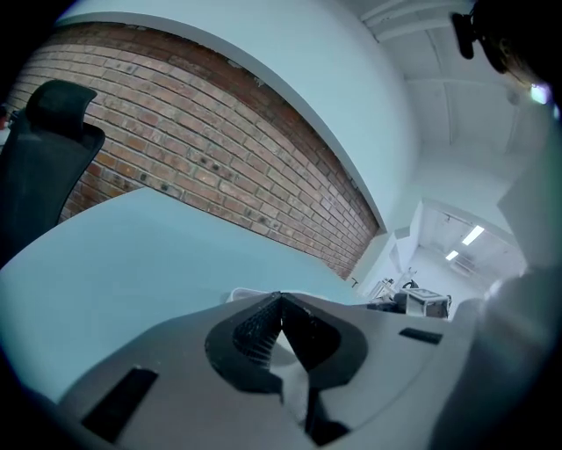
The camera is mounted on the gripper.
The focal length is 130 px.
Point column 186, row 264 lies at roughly 10.0 inches from the camera.
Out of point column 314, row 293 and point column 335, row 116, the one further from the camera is point column 335, row 116.
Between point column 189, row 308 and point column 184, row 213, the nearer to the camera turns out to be point column 189, row 308.
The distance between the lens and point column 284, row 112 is 23.4 inches.
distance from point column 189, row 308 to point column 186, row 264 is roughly 4.4 inches
